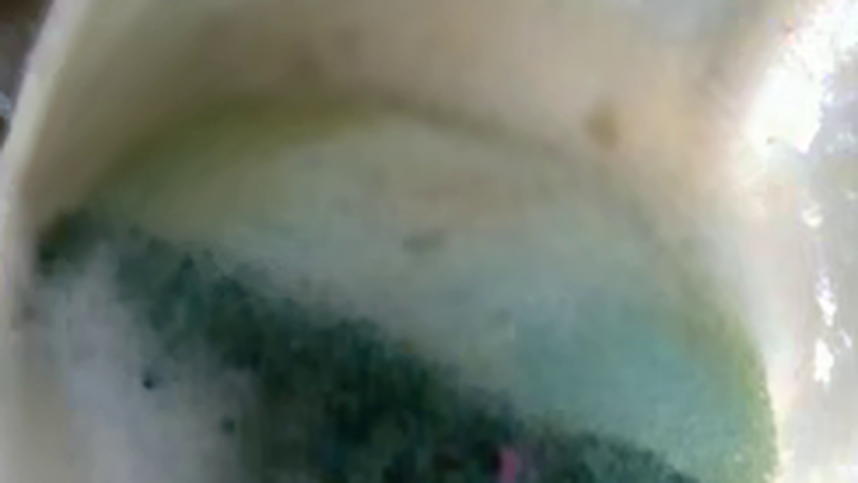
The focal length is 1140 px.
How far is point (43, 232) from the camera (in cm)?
8.1
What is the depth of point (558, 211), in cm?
8.1
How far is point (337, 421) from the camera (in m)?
0.07
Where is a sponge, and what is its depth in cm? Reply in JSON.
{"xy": [443, 390], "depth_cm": 7.4}
